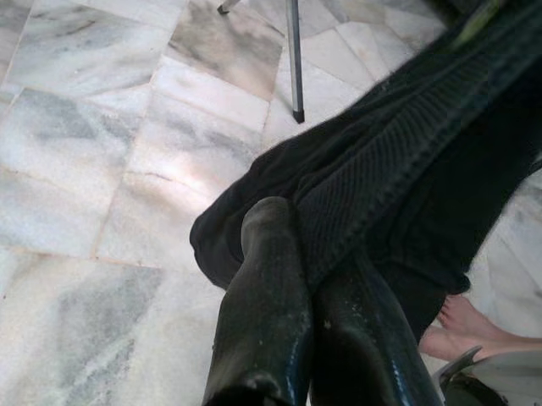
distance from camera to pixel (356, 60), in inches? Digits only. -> 41.3
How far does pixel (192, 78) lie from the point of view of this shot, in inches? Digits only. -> 33.6
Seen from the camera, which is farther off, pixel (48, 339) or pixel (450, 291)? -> pixel (48, 339)
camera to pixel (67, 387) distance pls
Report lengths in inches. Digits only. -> 21.4
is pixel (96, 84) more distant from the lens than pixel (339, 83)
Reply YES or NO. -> NO
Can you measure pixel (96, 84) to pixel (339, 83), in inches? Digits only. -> 25.3
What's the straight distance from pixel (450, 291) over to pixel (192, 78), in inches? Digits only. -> 32.8
